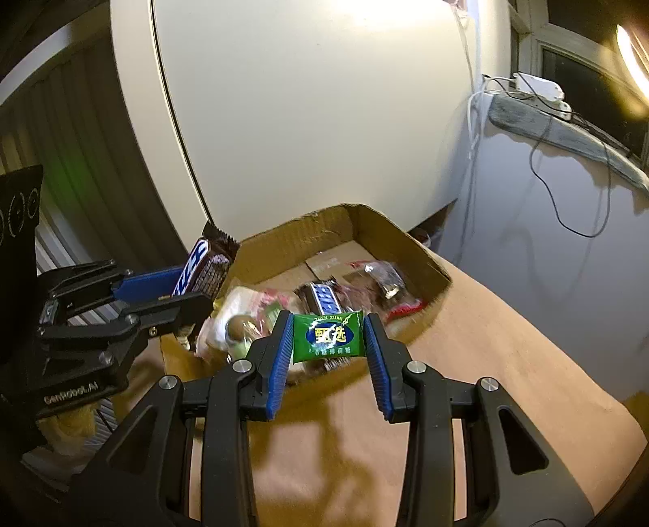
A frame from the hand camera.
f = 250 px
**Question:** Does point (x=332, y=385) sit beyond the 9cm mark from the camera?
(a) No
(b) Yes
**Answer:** (b) Yes

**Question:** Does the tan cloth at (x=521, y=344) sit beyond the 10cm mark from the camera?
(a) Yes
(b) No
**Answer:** (a) Yes

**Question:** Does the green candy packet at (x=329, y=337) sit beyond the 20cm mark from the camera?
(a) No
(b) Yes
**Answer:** (a) No

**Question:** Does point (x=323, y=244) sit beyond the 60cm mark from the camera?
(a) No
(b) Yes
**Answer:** (a) No

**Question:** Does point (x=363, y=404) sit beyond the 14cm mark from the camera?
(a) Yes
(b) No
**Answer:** (a) Yes

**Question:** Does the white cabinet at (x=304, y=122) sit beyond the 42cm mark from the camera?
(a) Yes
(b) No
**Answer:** (b) No

